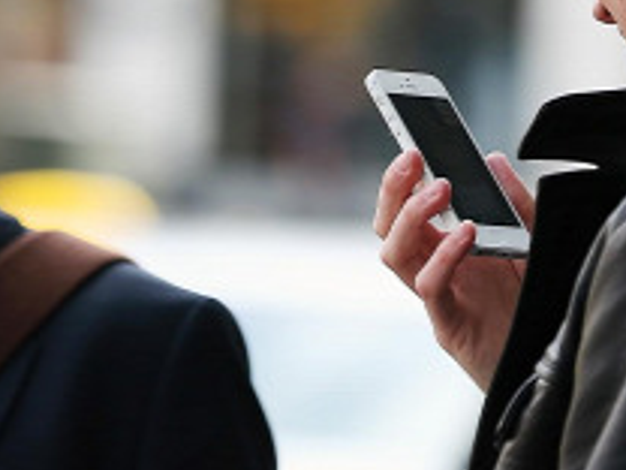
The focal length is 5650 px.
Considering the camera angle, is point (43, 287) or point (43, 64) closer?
point (43, 287)

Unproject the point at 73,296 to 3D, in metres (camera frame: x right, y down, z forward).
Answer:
(-0.25, 0.06, 5.84)

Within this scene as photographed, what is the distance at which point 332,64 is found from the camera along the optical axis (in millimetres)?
51389

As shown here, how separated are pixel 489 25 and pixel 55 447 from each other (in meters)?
44.8

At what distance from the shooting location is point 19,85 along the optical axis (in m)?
50.9

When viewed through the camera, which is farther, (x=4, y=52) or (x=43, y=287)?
(x=4, y=52)

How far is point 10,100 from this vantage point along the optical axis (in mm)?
50022

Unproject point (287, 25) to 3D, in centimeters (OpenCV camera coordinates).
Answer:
(-23, -191, 5167)

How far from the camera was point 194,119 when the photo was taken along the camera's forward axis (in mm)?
51095

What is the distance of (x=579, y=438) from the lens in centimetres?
381

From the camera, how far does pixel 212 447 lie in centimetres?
569

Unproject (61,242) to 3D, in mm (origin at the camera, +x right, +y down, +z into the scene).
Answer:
(-268, 8, 6018)

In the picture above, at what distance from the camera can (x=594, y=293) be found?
3.86m

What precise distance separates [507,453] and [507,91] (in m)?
45.7

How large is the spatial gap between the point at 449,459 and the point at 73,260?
950cm

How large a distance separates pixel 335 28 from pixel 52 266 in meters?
45.6

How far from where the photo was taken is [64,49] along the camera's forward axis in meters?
51.5

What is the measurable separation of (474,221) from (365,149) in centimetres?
4593

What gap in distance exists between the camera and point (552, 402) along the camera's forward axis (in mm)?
3940

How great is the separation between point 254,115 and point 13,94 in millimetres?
2488
